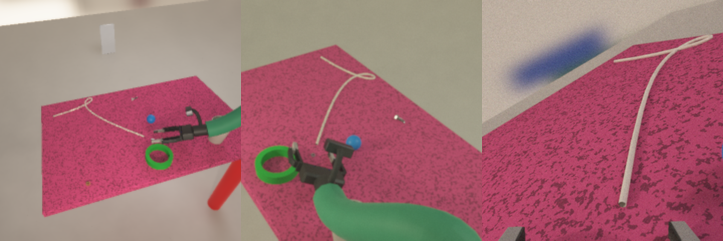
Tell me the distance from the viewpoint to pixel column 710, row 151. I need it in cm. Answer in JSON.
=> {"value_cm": 20.2}
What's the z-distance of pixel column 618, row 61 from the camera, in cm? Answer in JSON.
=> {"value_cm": 56.7}
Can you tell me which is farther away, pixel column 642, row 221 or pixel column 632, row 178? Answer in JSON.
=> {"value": "pixel column 632, row 178"}
